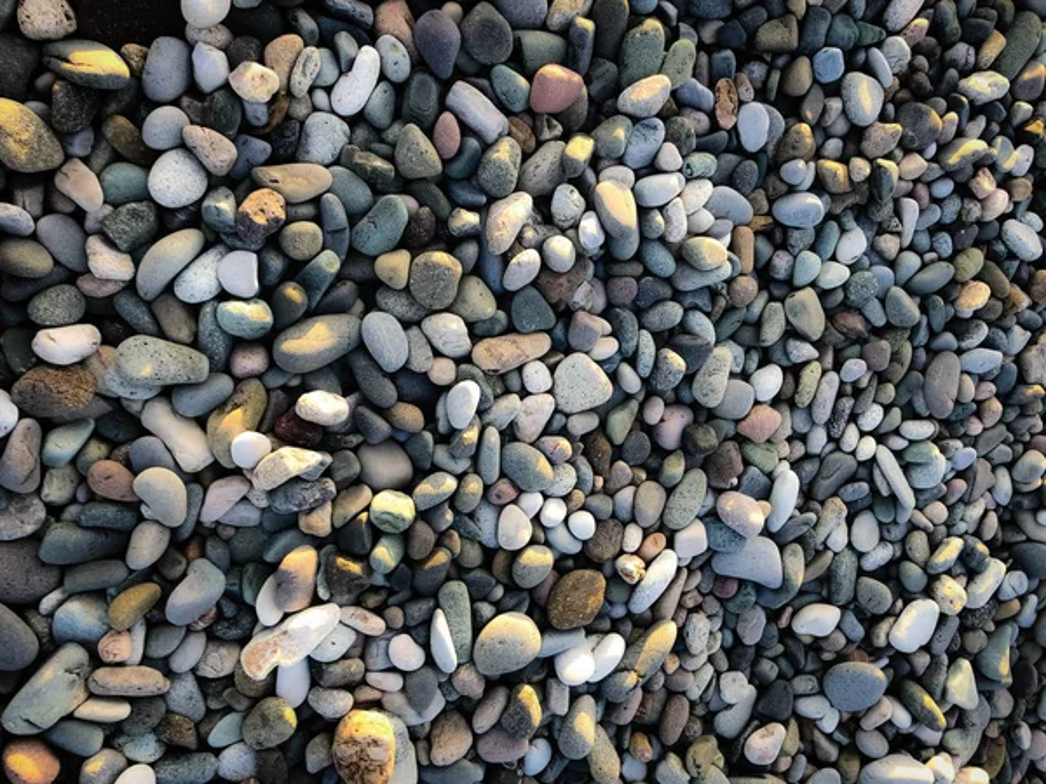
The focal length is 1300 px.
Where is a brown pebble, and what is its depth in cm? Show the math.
Pixel: (53, 391)
Edges: (11, 396), (96, 385)
Size in pixels = sqrt((96 - 11)**2 + (396 - 385)**2) = 86 px
Physical size ~ 4.6 cm
Depth = focal length * physical size / size in pixels = 1300 * 4.6 / 86 = 69.5 cm
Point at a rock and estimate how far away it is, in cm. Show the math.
Pixel: (506, 645)
Edges: (476, 666), (536, 624)
Size in pixels = sqrt((536 - 476)**2 + (666 - 624)**2) = 73 px
Physical size ~ 4.2 cm
Depth = focal length * physical size / size in pixels = 1300 * 4.2 / 73 = 74.8 cm
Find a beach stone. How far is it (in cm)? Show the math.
Pixel: (288, 640)
Edges: (243, 668), (339, 608)
Size in pixels = sqrt((339 - 243)**2 + (668 - 608)**2) = 113 px
Physical size ~ 6.3 cm
Depth = focal length * physical size / size in pixels = 1300 * 6.3 / 113 = 72.5 cm
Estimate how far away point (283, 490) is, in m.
0.727
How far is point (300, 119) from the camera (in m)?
0.734
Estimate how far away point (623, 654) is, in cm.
79.3
